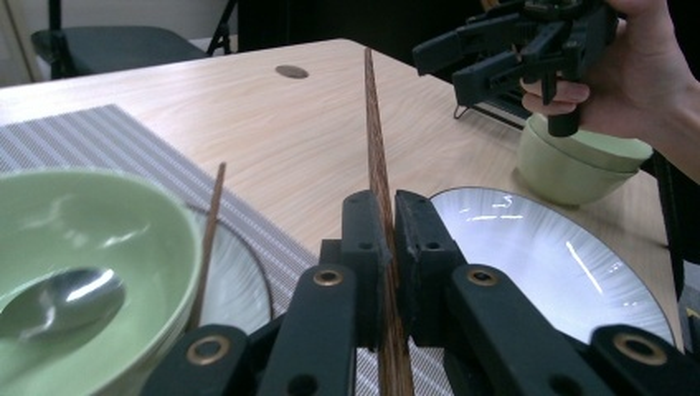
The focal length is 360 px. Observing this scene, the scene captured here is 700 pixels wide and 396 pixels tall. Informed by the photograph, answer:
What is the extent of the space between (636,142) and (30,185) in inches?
20.36

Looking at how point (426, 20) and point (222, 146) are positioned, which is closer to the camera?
point (222, 146)

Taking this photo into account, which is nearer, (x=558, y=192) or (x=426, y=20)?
(x=558, y=192)

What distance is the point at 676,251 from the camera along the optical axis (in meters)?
0.39

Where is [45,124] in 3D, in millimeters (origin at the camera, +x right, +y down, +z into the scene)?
(-269, -64, 312)

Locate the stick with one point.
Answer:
(378, 157)

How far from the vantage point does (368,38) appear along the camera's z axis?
1.41 metres

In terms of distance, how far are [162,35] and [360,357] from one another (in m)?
1.25

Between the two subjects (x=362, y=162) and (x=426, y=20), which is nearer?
(x=362, y=162)

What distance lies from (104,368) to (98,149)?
20.7 cm

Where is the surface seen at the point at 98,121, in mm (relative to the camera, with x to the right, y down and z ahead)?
(-237, -72, 333)

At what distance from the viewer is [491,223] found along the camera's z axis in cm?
31.3

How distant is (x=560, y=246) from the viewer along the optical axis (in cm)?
30.2

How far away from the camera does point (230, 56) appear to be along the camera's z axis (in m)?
0.52

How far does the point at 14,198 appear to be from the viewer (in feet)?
0.54

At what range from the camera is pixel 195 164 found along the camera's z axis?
316 mm

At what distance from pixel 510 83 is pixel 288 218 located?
18.8 cm

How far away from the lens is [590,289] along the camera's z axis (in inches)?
10.97
